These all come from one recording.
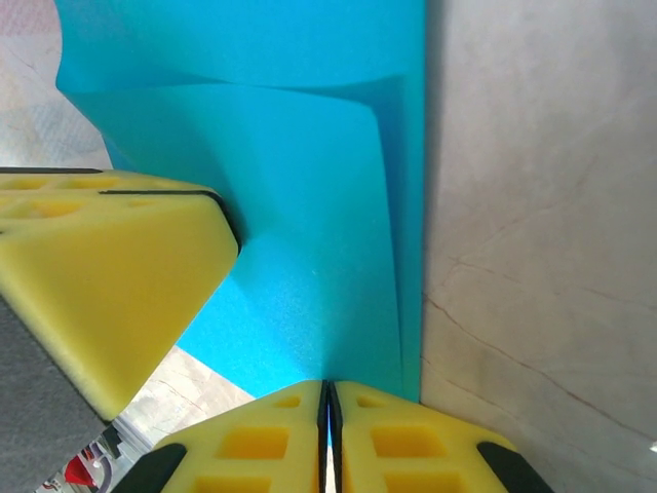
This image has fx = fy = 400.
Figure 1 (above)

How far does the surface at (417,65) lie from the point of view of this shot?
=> 4.7 cm
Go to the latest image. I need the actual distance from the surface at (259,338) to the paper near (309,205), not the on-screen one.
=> 4.9 cm
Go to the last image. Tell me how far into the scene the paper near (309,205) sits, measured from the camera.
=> 6.9 cm
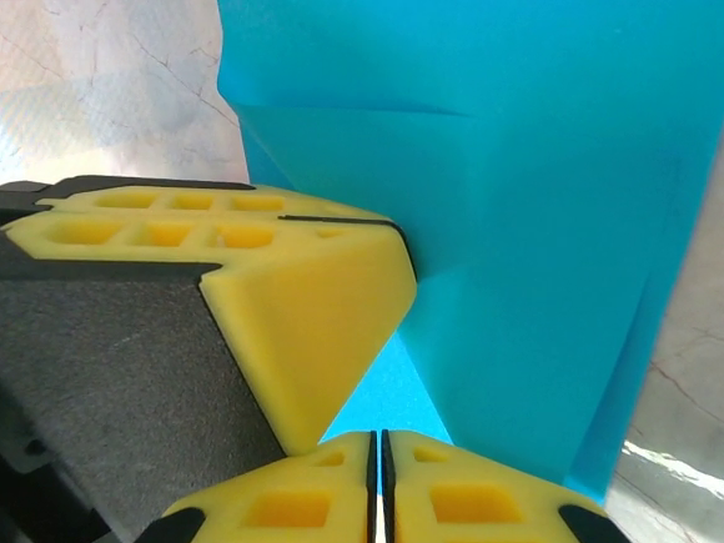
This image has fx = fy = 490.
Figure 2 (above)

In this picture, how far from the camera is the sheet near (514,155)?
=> 7.1 cm
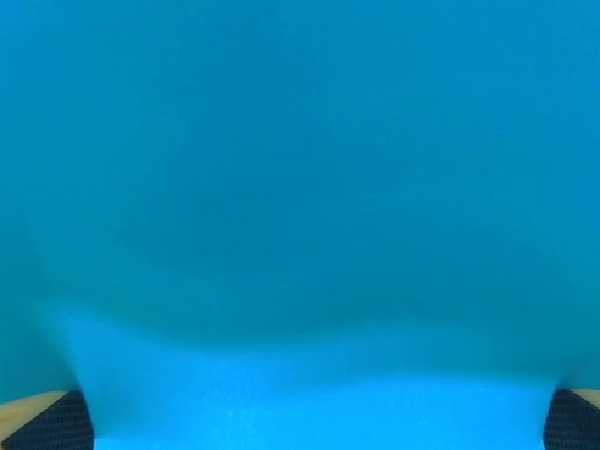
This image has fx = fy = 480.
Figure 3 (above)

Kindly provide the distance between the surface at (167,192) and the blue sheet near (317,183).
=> 2.3 cm
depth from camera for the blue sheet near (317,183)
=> 7.2 cm
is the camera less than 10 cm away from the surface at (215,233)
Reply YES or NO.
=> YES
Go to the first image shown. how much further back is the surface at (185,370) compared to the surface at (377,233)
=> 9.2 cm
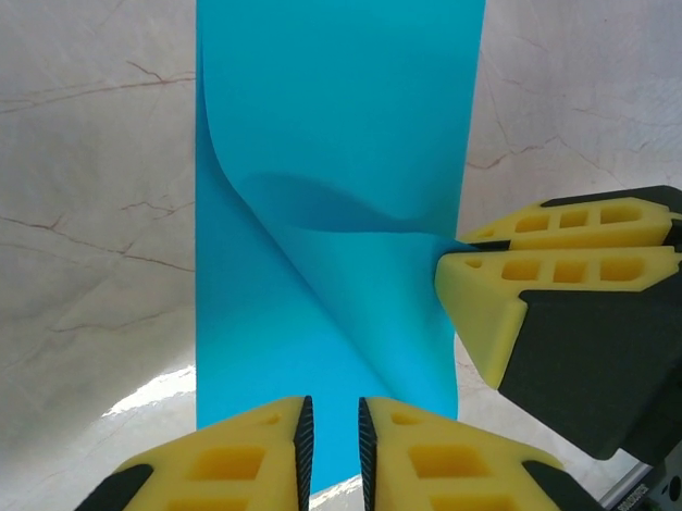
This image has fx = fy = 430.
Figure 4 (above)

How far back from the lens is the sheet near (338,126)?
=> 12.4 cm
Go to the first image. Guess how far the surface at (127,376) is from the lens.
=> 6.7 cm
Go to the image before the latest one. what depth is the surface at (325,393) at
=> 8.7 cm
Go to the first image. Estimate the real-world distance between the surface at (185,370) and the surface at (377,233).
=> 12.1 cm
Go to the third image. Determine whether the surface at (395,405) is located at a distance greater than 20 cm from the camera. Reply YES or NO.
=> NO
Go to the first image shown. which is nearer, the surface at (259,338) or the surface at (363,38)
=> The surface at (363,38)
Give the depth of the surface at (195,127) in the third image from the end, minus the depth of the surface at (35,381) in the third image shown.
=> 4.3 cm
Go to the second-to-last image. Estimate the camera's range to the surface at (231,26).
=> 6.4 cm
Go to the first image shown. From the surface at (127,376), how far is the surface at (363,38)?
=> 6.3 cm
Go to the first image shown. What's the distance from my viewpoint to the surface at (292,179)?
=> 6.8 cm
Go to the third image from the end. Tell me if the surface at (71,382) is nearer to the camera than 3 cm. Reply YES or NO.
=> NO
